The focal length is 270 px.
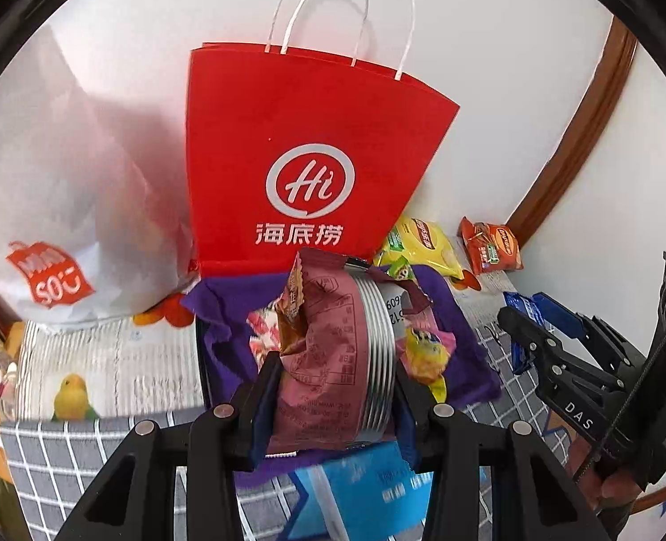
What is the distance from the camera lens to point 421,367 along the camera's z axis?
0.260m

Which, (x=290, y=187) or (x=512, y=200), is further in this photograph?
(x=512, y=200)

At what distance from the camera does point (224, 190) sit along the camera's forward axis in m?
0.223

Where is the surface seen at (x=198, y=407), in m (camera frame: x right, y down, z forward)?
(-0.133, 0.133, 0.220)

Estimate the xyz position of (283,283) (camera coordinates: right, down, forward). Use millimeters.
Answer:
(-59, 15, 322)

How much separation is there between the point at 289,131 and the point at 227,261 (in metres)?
0.163

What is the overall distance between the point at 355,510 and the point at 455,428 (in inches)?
6.55

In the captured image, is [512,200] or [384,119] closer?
[384,119]

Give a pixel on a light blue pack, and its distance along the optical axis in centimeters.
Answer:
(373, 492), 16.1 centimeters

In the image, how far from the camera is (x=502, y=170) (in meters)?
0.454

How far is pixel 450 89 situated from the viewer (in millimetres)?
302

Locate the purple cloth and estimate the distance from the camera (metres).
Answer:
[221,308], 0.295 metres

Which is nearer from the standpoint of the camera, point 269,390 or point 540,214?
point 269,390

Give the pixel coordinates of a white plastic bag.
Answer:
(56, 192)

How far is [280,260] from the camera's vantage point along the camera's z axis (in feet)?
1.033

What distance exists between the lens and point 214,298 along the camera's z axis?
0.921 feet

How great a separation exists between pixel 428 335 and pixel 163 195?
342 mm

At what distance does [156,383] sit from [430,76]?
49.3cm

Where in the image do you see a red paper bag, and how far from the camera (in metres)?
(302,158), 0.223 metres

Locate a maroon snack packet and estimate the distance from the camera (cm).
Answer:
(324, 358), 8.3 cm

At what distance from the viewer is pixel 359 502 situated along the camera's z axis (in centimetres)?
15.4

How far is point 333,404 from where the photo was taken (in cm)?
7.8
